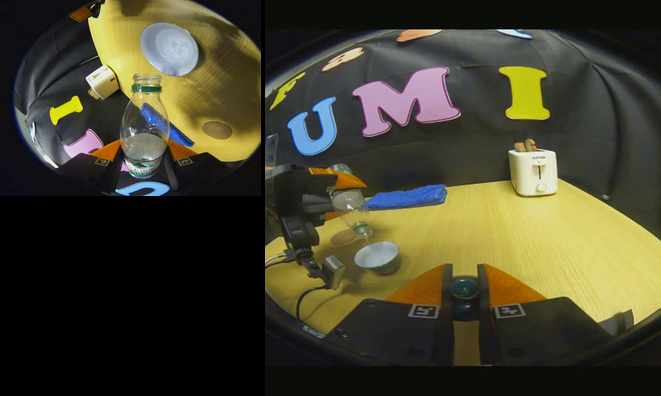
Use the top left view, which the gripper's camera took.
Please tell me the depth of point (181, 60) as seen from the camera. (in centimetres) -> approx. 9.4 centimetres
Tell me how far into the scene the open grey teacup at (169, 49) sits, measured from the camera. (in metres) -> approx. 0.095 metres
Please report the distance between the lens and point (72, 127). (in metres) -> approx. 0.452 metres
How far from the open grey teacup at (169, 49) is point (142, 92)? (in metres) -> approx. 0.084 metres
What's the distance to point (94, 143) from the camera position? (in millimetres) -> approx. 395 millimetres
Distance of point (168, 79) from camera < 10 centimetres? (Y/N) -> N
